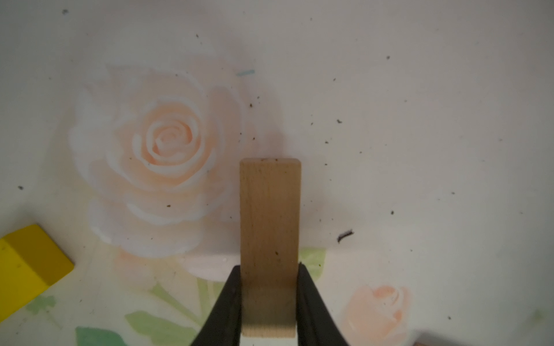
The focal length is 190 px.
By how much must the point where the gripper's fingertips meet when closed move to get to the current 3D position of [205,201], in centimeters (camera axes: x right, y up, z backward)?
(-3.6, 3.3, -1.1)

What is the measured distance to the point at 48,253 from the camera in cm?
10.0

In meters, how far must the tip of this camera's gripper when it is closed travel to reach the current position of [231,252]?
0.03

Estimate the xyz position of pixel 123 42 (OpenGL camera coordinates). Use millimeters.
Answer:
(-71, 56, -93)

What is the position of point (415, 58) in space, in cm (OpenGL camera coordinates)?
(7.4, 5.2, -9.8)

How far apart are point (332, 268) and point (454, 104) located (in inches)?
4.18

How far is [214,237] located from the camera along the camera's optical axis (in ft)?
0.36

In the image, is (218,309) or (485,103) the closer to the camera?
(218,309)

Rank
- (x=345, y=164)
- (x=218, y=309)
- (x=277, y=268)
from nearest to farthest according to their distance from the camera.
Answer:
(x=218, y=309) → (x=277, y=268) → (x=345, y=164)

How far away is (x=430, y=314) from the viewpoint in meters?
0.12

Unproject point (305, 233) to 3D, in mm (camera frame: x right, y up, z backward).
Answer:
(20, -35, -110)

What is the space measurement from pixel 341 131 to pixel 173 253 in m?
0.11

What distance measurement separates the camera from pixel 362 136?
0.339ft

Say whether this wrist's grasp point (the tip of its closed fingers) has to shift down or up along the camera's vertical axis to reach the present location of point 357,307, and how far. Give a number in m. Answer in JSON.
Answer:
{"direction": "down", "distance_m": 0.030}

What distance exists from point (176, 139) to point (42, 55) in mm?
71

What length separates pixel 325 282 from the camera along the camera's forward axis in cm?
11.5

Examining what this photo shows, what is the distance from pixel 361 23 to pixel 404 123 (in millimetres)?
52

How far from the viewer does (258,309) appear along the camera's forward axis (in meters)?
0.07

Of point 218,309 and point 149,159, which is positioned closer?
point 218,309

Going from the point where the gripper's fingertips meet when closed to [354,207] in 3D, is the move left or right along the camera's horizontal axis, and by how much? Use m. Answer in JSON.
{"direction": "right", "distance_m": 0.047}

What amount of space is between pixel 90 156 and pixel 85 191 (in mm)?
18

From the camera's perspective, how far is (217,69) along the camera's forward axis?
0.10 metres

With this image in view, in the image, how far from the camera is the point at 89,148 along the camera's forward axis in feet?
0.33

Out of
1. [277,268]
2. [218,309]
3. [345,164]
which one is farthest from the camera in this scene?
[345,164]

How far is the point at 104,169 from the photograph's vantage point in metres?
0.10

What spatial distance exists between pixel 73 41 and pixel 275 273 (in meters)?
0.14

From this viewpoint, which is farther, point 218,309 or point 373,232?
point 373,232
